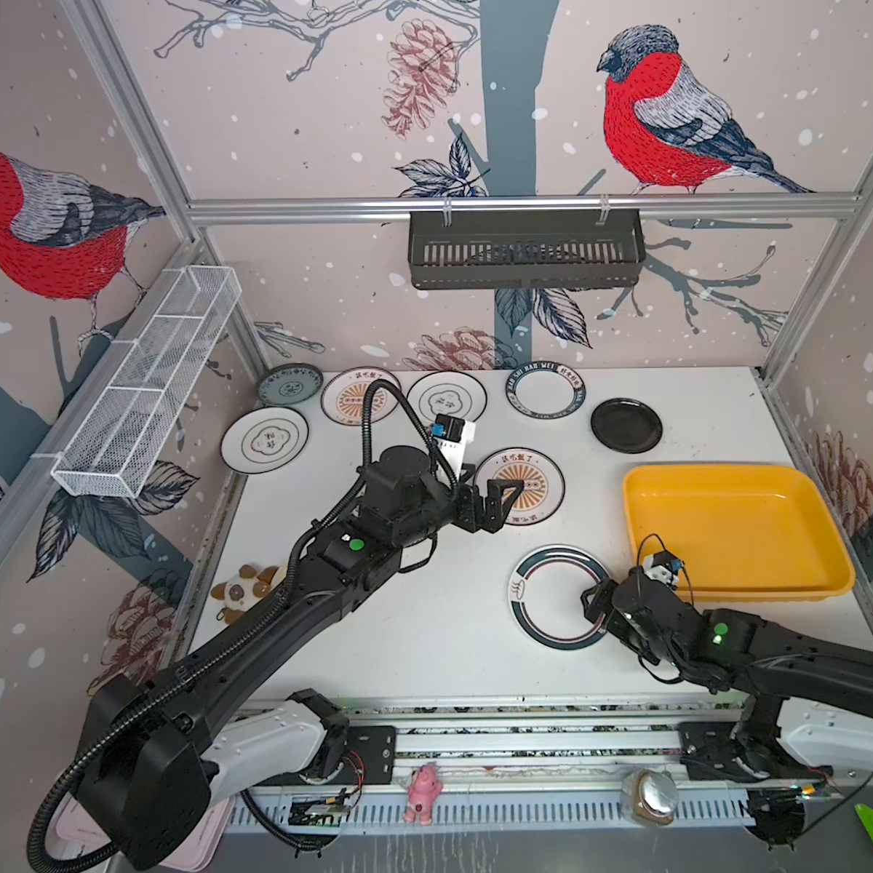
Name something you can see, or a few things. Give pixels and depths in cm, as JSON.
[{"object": "black hanging wire basket", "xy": [492, 249], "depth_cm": 107.3}, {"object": "small teal plate", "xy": [287, 383], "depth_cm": 121.4}, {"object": "aluminium rail base", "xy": [500, 765], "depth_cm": 73.4}, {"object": "white plate dark rim", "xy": [264, 439], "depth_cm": 111.2}, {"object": "small black plate", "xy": [626, 425], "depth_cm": 112.4}, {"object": "pink toy figure", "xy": [425, 785], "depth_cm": 69.5}]
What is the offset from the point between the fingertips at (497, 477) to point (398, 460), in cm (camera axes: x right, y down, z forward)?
-11.4, -3.8, -16.9
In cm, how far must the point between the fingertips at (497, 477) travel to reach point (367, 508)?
22.8
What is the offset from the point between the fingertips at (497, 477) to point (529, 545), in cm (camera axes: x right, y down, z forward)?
6.0, 14.2, 18.6
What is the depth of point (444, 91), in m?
0.834
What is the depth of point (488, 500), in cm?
66.4
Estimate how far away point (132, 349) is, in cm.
77.0
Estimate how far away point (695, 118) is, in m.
0.861
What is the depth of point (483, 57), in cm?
80.2
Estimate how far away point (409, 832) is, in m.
0.691
